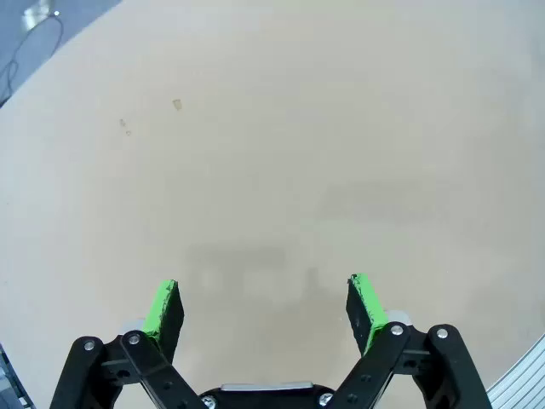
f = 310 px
**How far does the bare tan table at pixel (x=281, y=153) lie from the point of view of this shot, in inches? No need to be exact. Use a full sentence.**
The image puts the bare tan table at pixel (x=281, y=153) at a depth of 10 inches.

**In terms of distance to the camera, which is greater: the point at (x=55, y=292) or the point at (x=496, y=316)? Use a full sentence.**
Depth comparison of the point at (x=55, y=292) and the point at (x=496, y=316): the farther is the point at (x=55, y=292).

**Looking at this photo, is the point at (x=355, y=128) or the point at (x=427, y=346) farther from where the picture was taken? Use a full sentence.**
Comparing the point at (x=355, y=128) with the point at (x=427, y=346), the object at greater depth is the point at (x=355, y=128).

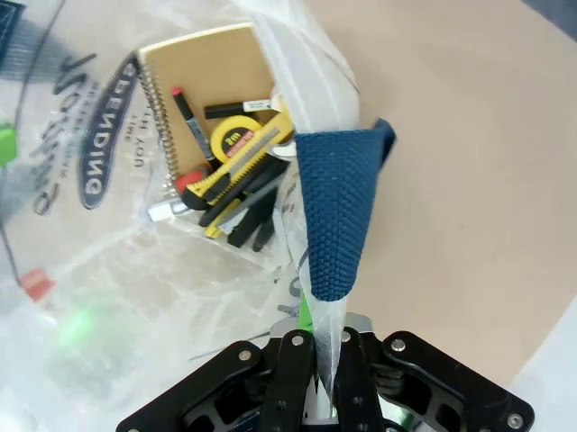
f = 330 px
**How far does the point at (x=178, y=31) lie from the point of view of this shot, in inches? No need to be exact. Use a full sentence.**
The image puts the point at (x=178, y=31) at a depth of 12 inches.

**In terms of distance to the camera, which is greater: the point at (x=553, y=173) or the point at (x=563, y=267)? Use a full sentence.**
Depth comparison of the point at (x=553, y=173) and the point at (x=563, y=267): the farther is the point at (x=563, y=267).

**Looking at this photo, is the point at (x=352, y=383) or the point at (x=345, y=52) farther from where the picture was taken? Use a full sentence.**
Comparing the point at (x=352, y=383) with the point at (x=345, y=52), the object at greater depth is the point at (x=345, y=52).

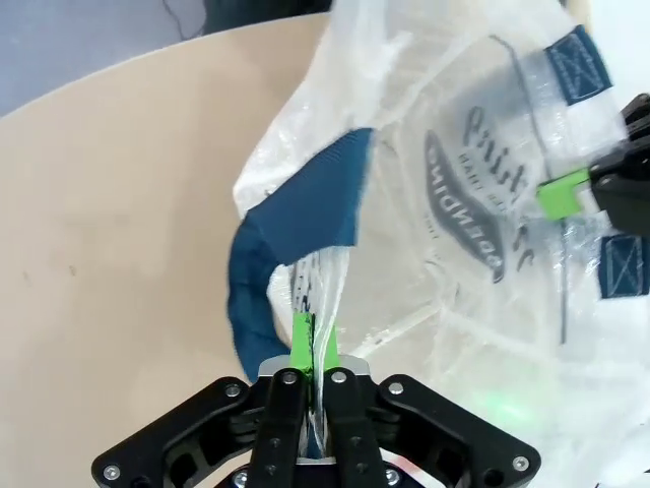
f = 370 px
**How far does the point at (x=148, y=204) lie from the point of view of this shot, in inches? No need to be exact. Use a full sentence.**
The image puts the point at (x=148, y=204) at a depth of 14 inches.

**In terms of distance to the camera, which is greater: the point at (x=46, y=83) or the point at (x=146, y=363)? Use a full sentence.**
Depth comparison of the point at (x=46, y=83) and the point at (x=146, y=363): the farther is the point at (x=46, y=83).

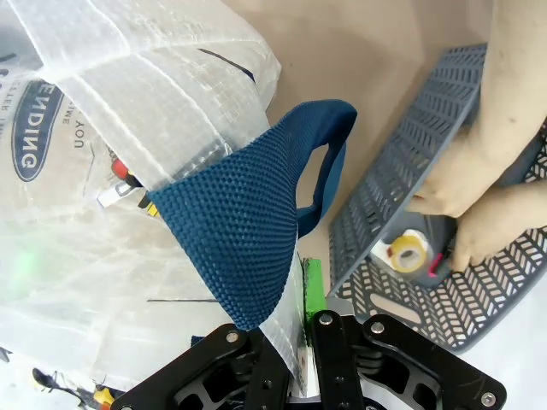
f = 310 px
**How far does the point at (x=323, y=28) lie from the point of view of this shot, in inches? No need to be exact. Use a full sentence.**
The image puts the point at (x=323, y=28) at a depth of 11 inches.

**In terms of distance to the camera, which is greater: the point at (x=436, y=52) or the point at (x=467, y=383)? Use a full sentence.**
Depth comparison of the point at (x=436, y=52) and the point at (x=467, y=383): the farther is the point at (x=436, y=52).

